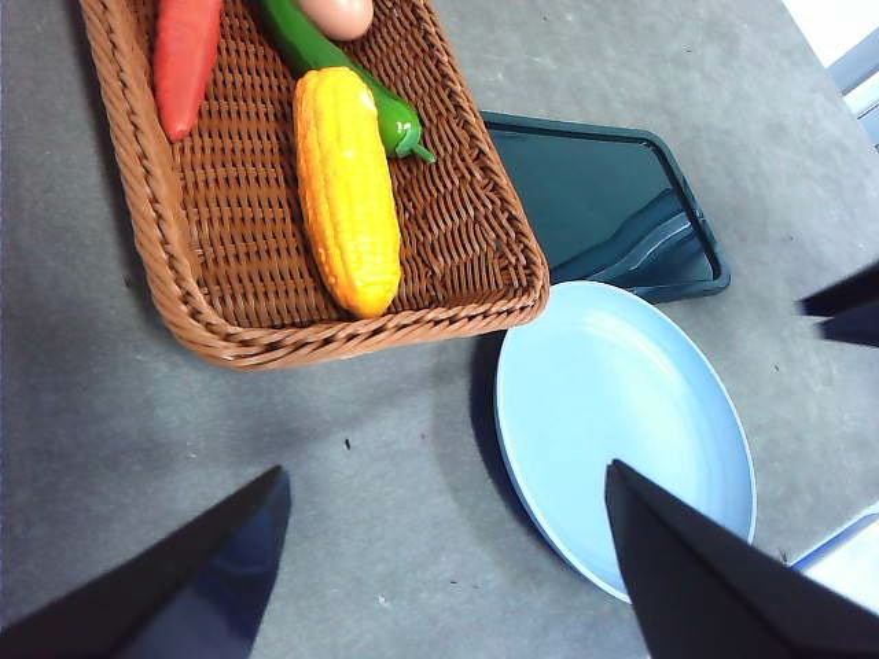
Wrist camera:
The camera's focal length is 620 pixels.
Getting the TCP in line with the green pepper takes 8.4 cm left and 9.6 cm up.
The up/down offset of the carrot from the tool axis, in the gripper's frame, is 10.0 cm up.
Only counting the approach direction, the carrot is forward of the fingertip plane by 24.0 cm.
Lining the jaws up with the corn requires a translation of 5.1 cm left and 2.6 cm up.
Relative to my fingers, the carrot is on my left.
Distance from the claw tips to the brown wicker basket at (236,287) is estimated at 21.2 cm.
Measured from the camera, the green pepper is 36.5 cm away.
